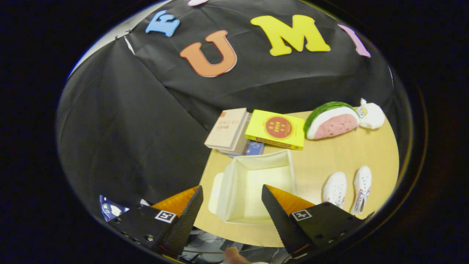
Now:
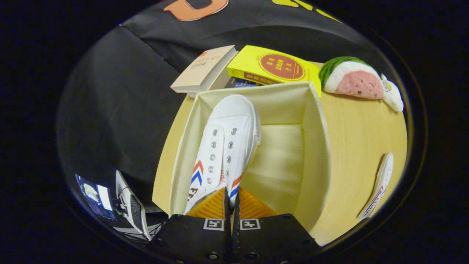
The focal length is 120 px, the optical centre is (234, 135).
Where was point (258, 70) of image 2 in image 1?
[264, 135]
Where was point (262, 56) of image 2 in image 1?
[266, 120]
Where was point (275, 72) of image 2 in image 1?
[274, 134]
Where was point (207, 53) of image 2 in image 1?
[226, 114]
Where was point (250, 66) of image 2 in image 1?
[259, 132]
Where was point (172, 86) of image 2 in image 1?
[205, 143]
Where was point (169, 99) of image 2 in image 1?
[193, 144]
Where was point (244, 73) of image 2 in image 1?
[256, 137]
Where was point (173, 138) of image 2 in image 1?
[206, 178]
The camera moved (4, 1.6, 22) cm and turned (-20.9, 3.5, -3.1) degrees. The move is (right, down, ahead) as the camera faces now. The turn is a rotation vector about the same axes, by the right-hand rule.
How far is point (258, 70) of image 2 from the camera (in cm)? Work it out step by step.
Same point in image 1: (264, 135)
Lens distortion: too large to triangulate
Estimated depth ≈ 26.7 cm
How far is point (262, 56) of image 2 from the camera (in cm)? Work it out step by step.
Same point in image 1: (266, 120)
Lens distortion: too large to triangulate
Estimated depth ≈ 28.3 cm
